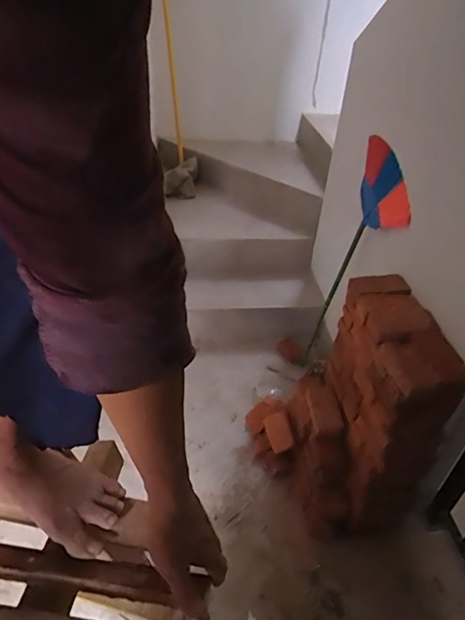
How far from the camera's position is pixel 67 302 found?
0.854ft

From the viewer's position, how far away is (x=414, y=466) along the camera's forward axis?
1.10 m

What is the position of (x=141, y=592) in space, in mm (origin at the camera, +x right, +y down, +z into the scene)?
(-95, 300, 468)

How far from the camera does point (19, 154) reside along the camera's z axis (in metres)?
0.19

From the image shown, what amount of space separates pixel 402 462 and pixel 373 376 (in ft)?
0.74

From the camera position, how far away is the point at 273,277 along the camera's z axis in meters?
2.32

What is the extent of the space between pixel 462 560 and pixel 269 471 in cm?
61.2

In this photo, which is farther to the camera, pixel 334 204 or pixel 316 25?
pixel 316 25

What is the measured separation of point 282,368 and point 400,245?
2.753 feet

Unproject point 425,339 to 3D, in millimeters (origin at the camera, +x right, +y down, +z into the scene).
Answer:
(491, 74, 1089)

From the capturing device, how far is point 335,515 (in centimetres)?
133.0

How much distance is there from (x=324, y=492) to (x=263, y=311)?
94.2cm

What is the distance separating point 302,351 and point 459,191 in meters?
1.07

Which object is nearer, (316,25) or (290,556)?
(290,556)

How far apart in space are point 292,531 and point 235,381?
59.1 centimetres

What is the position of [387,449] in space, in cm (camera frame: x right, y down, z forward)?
(40.4, 36.3, 111.8)

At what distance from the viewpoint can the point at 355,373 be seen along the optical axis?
127.4 centimetres

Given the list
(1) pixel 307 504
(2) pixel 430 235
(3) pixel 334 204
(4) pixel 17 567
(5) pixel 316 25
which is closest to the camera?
(4) pixel 17 567

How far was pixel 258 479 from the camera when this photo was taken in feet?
4.87

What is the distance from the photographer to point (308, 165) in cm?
238.4

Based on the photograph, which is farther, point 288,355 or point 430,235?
point 288,355

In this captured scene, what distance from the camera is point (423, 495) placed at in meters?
1.30

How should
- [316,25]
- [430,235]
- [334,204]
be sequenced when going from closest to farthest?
1. [430,235]
2. [334,204]
3. [316,25]
